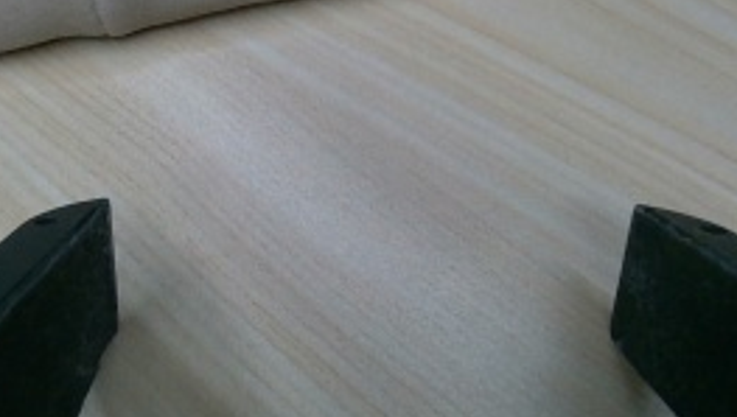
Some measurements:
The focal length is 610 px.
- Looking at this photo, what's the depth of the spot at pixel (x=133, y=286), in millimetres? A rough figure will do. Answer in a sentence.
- I'd estimate 101 mm.
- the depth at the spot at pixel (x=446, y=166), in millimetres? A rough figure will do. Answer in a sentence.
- The camera is 118 mm from the spot at pixel (x=446, y=166).
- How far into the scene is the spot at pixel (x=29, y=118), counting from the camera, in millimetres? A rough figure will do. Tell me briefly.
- Around 114 mm.
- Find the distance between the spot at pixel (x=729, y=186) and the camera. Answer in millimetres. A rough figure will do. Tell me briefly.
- About 122 mm from the camera.
